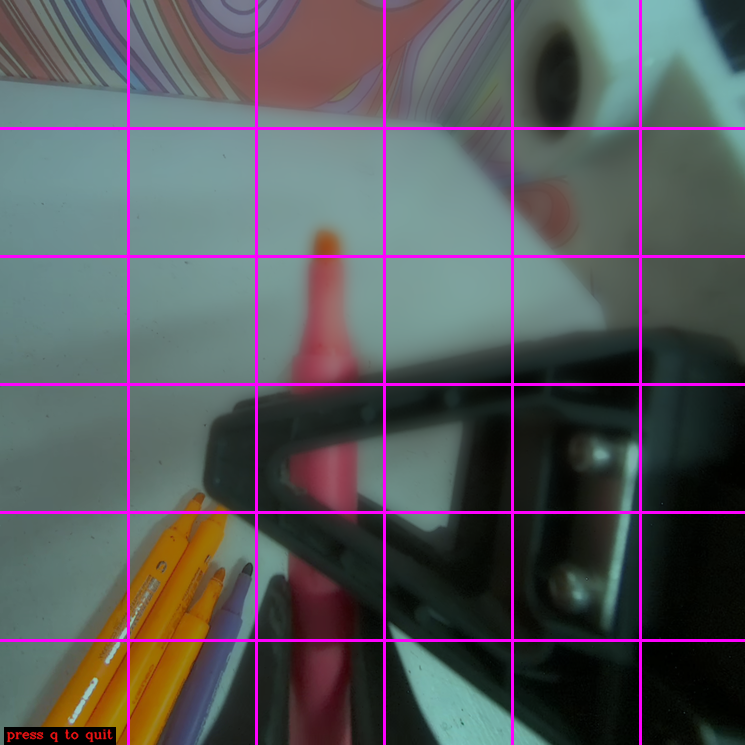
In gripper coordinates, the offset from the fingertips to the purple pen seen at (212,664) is 1.9 inches to the left, 4.9 inches down and 2.3 inches forward.
